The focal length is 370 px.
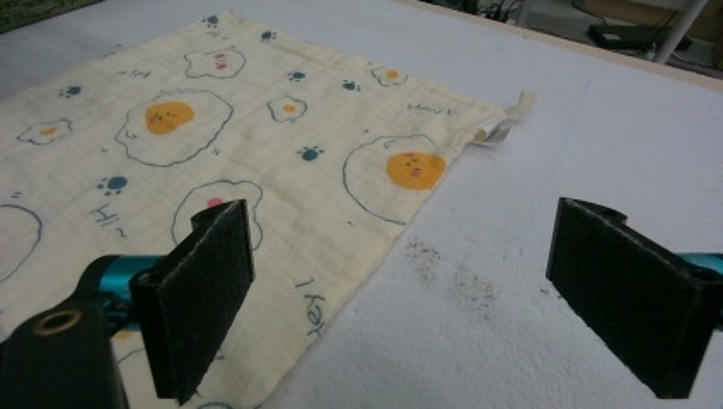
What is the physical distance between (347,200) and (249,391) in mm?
107

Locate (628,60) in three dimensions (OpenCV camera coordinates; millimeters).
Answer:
(260, -140, 358)

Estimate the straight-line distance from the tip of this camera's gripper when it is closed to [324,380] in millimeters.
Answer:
76

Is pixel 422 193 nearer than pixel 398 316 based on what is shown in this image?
No

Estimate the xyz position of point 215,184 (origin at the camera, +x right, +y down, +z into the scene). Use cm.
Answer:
(-8.5, -1.1, 21.6)

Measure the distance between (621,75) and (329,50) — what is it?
0.256m

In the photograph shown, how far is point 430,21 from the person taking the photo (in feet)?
1.258

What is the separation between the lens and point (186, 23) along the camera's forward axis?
36.6cm

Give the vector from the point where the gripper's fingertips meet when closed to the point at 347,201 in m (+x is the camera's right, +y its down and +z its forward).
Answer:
(-0.017, -0.008, 0.098)

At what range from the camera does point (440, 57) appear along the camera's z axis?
0.331 meters

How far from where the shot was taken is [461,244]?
19.3 cm

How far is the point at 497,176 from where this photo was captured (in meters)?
0.229

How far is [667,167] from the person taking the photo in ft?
0.787

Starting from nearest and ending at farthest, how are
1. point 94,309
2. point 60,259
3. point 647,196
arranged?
point 94,309, point 60,259, point 647,196

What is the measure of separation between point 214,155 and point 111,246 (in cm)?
7.8

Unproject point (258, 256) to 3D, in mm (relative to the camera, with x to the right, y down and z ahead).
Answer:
(-51, 26, 184)

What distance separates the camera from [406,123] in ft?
0.859

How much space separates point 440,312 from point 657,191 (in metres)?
0.165

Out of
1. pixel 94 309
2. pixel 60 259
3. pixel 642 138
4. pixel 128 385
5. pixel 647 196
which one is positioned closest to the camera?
pixel 94 309

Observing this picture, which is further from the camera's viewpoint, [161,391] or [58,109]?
[58,109]

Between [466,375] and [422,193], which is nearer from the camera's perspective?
[466,375]

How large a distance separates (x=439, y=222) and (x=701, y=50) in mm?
2420

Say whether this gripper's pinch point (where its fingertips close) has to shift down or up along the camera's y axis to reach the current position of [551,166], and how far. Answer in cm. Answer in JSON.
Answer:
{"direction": "up", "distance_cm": 3.1}

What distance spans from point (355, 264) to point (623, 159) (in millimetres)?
196

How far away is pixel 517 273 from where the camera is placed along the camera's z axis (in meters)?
0.182

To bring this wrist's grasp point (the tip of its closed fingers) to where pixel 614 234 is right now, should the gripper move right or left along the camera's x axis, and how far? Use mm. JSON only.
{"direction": "right", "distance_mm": 44}

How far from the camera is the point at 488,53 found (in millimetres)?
338
